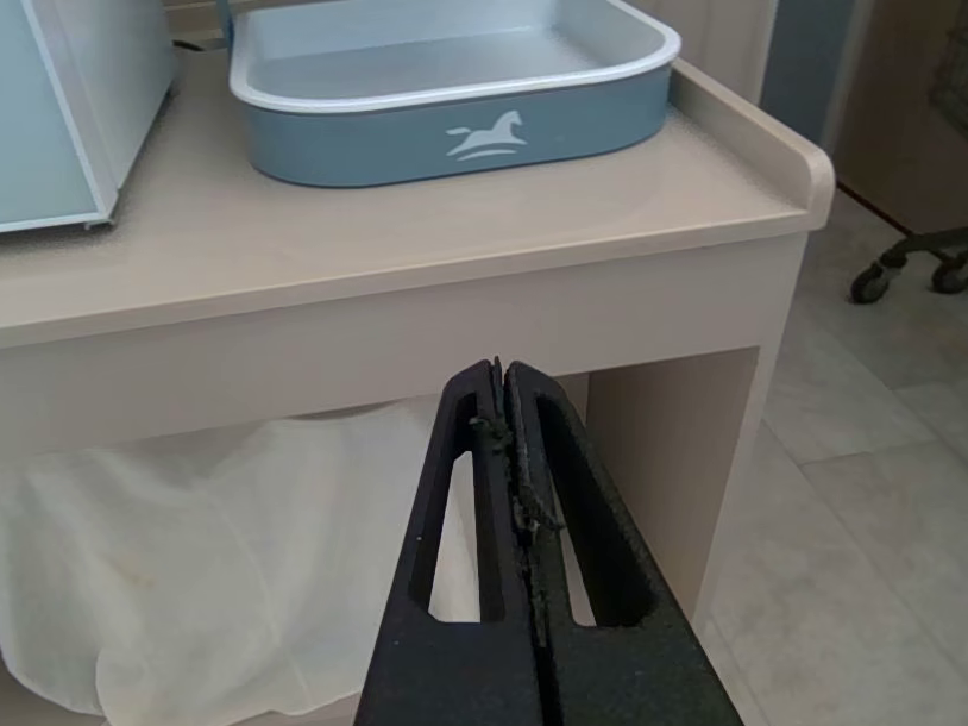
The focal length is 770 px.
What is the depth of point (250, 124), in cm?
56.2
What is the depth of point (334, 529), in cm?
70.5
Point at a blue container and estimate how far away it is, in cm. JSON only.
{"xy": [448, 57], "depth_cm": 75.2}
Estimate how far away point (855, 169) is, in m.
2.238
